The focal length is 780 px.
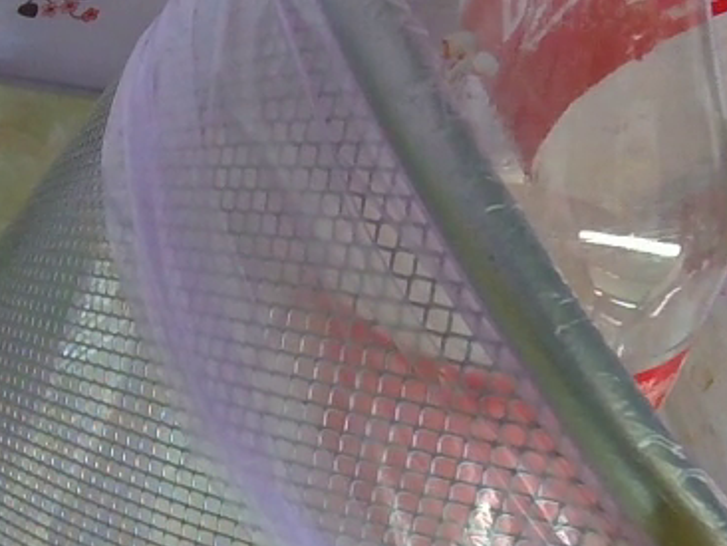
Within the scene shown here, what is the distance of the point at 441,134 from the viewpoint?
9.6 centimetres

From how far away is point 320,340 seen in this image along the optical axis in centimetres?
11.1

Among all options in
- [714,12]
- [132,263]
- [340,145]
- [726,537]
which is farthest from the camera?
[714,12]

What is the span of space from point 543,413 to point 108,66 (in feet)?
1.75

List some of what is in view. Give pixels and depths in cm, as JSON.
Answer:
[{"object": "red-labelled bottle", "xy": [624, 116], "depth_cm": 16.0}]

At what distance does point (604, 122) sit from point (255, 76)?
7.5 centimetres

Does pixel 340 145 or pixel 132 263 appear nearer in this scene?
pixel 340 145

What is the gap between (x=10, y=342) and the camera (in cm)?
16.3

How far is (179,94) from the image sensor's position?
13.2 centimetres

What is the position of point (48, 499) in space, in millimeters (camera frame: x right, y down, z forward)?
(-66, 47, 153)

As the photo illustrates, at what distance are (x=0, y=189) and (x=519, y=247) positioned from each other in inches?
15.69

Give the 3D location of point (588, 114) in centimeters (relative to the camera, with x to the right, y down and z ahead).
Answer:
(4.3, -3.1, 16.1)

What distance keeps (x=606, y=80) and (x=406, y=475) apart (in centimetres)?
9.6

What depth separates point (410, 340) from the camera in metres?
0.10

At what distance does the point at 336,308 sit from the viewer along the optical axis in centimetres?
10.9

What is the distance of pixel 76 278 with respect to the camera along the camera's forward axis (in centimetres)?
14.8

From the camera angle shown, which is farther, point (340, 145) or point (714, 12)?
point (714, 12)

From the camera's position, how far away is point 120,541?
0.14m
